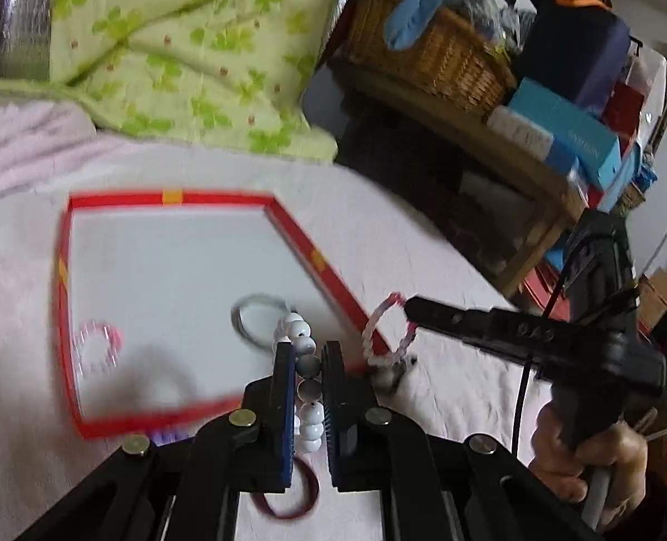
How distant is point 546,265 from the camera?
1.103 m

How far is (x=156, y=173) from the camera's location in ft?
1.467

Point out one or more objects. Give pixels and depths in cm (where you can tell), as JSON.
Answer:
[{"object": "green clover quilt", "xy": [192, 23], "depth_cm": 61.3}, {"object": "wicker basket", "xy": [436, 56], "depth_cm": 63.8}, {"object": "small pink bead bracelet", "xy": [99, 347]}, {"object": "red-rimmed tray", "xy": [69, 327], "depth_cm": 20.1}, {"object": "white bead bracelet", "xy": [303, 377]}, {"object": "dark red ring", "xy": [289, 502]}]

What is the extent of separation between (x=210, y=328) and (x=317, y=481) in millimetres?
151

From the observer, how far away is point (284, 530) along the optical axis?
0.566 ft

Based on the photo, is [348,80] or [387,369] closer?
[387,369]

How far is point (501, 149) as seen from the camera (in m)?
0.567

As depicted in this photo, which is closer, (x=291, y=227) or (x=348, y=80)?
(x=291, y=227)

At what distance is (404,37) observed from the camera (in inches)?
23.38

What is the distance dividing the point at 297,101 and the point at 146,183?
60.9 cm

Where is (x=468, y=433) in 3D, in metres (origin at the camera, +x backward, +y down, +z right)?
(-0.299, 0.165, 0.140)

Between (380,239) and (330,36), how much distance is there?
698 mm

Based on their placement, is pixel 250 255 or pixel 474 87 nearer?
pixel 250 255

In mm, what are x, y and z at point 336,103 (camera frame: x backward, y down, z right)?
(-1080, -575, 20)

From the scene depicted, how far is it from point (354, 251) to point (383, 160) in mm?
842

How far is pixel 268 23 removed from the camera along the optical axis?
728mm

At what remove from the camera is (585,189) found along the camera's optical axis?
0.646 m

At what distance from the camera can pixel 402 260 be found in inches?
20.85
